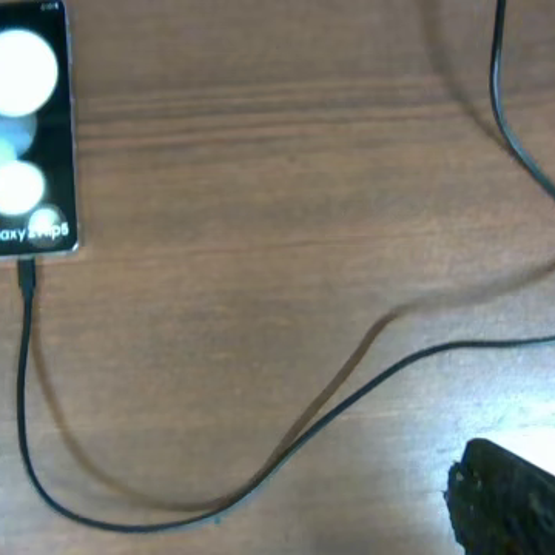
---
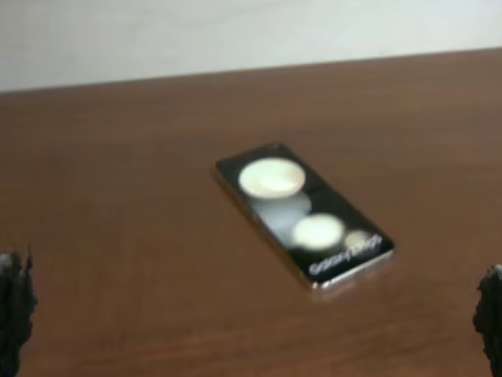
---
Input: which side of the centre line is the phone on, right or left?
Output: right
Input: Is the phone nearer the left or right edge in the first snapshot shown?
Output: left
